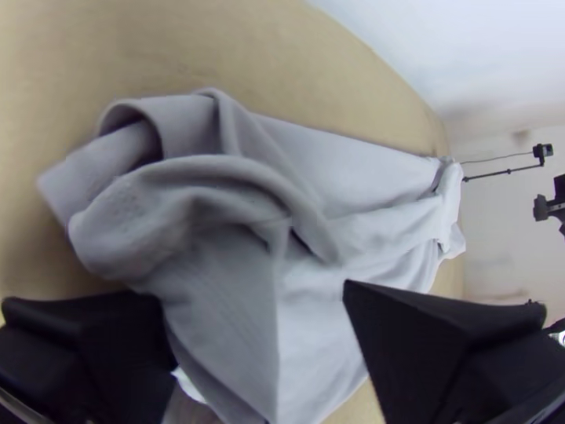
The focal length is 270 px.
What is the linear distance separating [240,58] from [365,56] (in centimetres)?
22.8

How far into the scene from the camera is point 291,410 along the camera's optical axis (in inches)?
5.17

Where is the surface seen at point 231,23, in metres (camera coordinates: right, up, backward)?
(-0.031, 0.118, -0.137)

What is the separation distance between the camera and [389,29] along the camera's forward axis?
1.039 ft

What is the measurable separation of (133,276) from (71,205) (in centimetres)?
3.2

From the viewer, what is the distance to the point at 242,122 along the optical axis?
123 millimetres

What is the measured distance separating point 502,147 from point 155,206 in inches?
66.53

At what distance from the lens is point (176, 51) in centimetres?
10.9

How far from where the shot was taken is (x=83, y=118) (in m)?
0.078

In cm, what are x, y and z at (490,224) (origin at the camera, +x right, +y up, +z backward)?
(131.9, -7.7, -134.2)

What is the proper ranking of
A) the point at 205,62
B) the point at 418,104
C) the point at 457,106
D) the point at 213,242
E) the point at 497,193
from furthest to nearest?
1. the point at 497,193
2. the point at 457,106
3. the point at 418,104
4. the point at 205,62
5. the point at 213,242

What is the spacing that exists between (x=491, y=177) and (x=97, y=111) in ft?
5.750

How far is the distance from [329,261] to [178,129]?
0.349 feet

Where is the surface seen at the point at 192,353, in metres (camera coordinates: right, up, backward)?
(-0.029, -0.047, -0.077)

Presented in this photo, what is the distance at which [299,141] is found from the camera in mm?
159

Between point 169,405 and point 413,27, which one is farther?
point 413,27

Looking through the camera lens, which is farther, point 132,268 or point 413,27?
point 413,27

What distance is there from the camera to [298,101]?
0.571ft

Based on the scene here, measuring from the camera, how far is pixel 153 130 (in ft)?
0.289

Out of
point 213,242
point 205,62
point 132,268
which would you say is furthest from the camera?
point 205,62

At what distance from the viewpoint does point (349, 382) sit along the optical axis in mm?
166

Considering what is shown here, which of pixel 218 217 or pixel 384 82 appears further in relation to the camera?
pixel 384 82

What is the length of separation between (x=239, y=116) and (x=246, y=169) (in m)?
0.038
